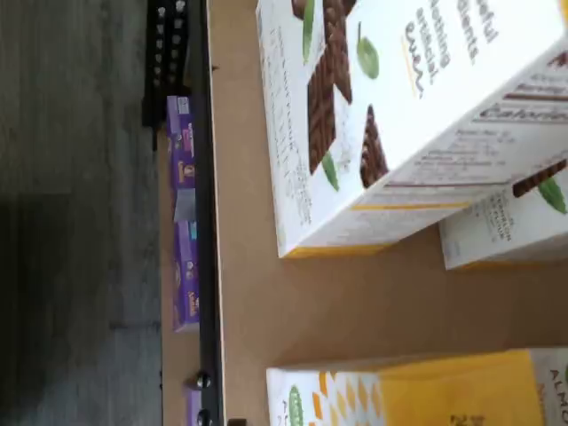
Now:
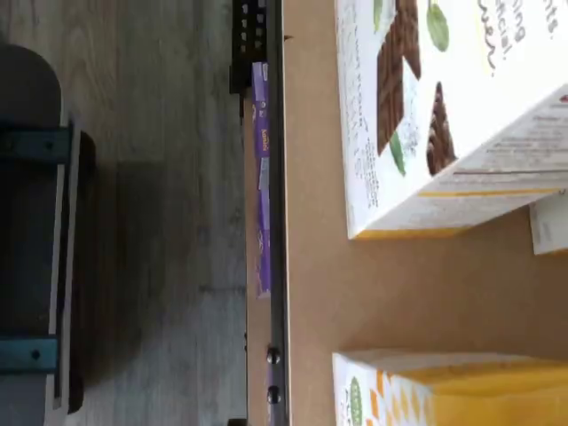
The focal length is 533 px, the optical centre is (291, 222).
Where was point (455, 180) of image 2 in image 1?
[385, 193]
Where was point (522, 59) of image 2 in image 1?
[447, 82]
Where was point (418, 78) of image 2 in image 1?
[349, 102]
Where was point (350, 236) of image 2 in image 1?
[281, 255]
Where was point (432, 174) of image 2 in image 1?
[365, 187]
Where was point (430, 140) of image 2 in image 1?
[363, 157]
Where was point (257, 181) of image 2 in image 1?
[172, 213]
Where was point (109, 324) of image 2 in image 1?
[9, 369]
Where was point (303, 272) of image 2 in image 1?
[237, 292]
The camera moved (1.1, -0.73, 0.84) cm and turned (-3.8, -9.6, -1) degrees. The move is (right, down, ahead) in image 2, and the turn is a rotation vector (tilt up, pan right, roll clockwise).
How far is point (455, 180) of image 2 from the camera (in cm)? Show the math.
Match in image 1: (385, 193)
Lens distortion: small
Corrected for the turn = (385, 193) rotated by (3.8, 9.6, 1) degrees = (483, 158)
Parallax in x = 483 - 455 = 28 px
Pixels from centre = 483 - 291 = 192 px
Depth = (focal length × move right - pixels from centre × move ahead) / parallax = (533 × 1.1 - 192 × 0.84) / 28 = (586.3 - 161.28) / 28 = 425.02 / 28 = 15.2 cm
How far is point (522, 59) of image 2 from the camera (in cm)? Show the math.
Match in image 1: (447, 82)
Lens distortion: small
Corrected for the turn = (447, 82) rotated by (3.8, 9.6, 1) degrees = (558, 36)
Parallax in x = 558 - 522 = 36 px
Pixels from centre = 558 - 291 = 267 px
Depth = (focal length × move right - pixels from centre × move ahead) / parallax = (533 × 1.1 - 267 × 0.84) / 36 = (586.3 - 224.28) / 36 = 362.02 / 36 = 10.1 cm
